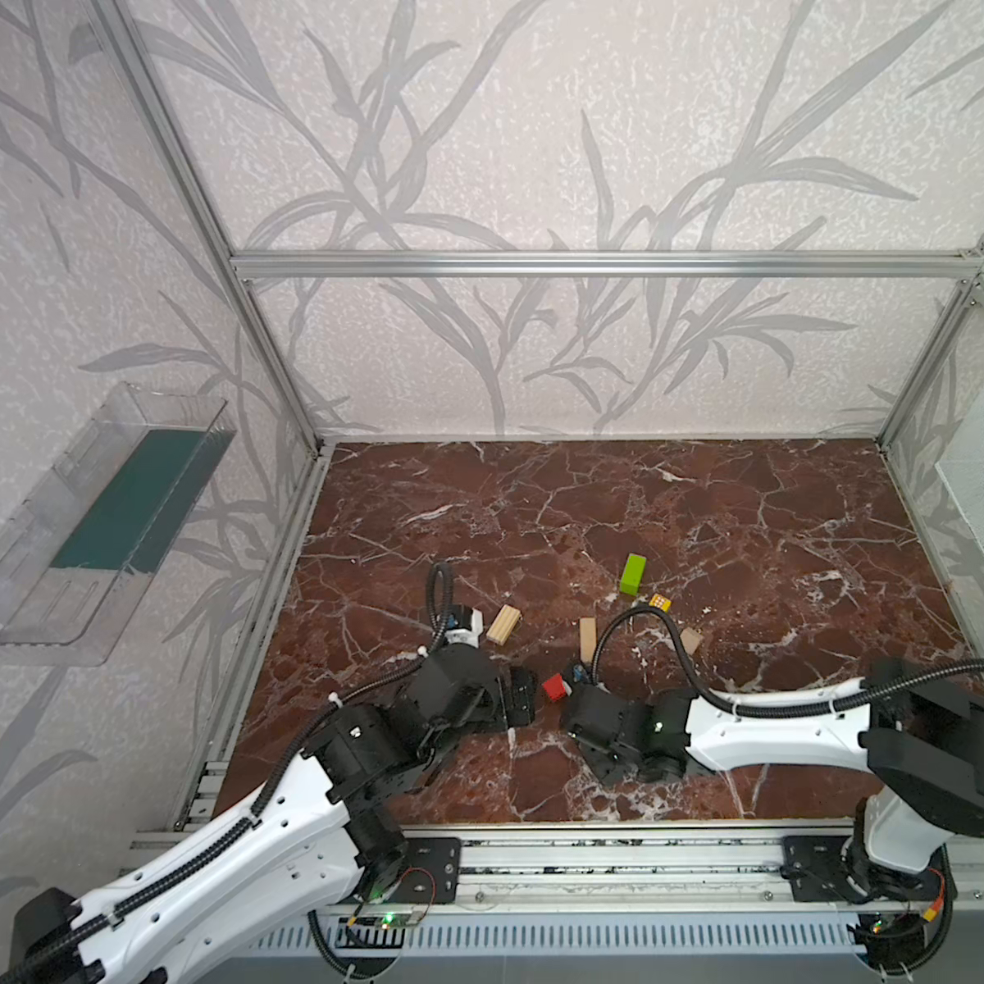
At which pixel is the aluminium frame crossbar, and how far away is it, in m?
(246, 264), 0.957 m
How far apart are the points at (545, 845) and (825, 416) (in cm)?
95.5
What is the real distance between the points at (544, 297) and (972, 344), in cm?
74.0
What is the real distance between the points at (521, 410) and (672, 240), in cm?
44.4
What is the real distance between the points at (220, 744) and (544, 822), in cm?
48.7
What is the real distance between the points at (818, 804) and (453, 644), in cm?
55.9
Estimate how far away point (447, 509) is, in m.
1.133
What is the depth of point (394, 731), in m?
0.555
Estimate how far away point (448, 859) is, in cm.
75.5
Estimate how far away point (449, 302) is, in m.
1.043
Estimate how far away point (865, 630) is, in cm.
97.2
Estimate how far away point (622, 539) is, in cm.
108.8
